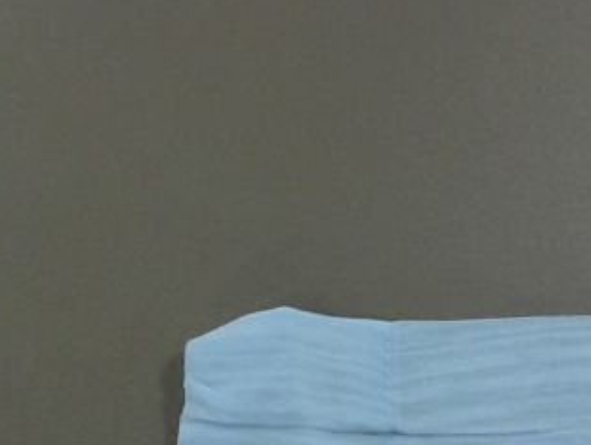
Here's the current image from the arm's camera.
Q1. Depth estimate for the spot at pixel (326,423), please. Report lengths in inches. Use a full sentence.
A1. The spot at pixel (326,423) has a depth from the camera of 7.6 inches.

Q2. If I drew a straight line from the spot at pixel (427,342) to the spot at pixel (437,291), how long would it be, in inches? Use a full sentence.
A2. The distance of the spot at pixel (427,342) from the spot at pixel (437,291) is about 0.6 inches.

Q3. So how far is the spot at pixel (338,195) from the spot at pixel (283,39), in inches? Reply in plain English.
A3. Straight-line distance, the spot at pixel (338,195) to the spot at pixel (283,39): 1.9 inches.

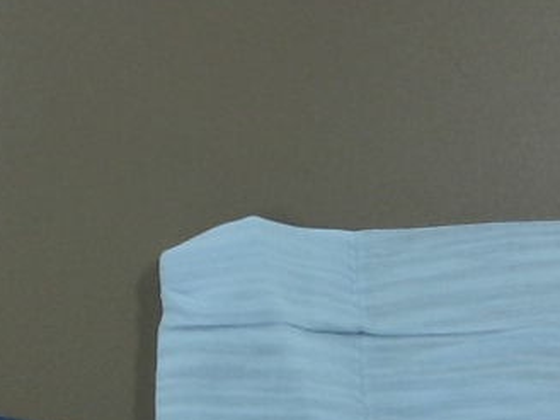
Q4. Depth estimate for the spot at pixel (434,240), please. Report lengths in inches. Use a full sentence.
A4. The spot at pixel (434,240) has a depth from the camera of 7.8 inches.

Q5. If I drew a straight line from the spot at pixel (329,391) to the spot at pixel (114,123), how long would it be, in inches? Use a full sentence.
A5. The distance of the spot at pixel (329,391) from the spot at pixel (114,123) is about 3.4 inches.

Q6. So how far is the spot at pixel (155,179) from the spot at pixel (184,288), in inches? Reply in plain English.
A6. Straight-line distance, the spot at pixel (155,179) to the spot at pixel (184,288): 1.2 inches.

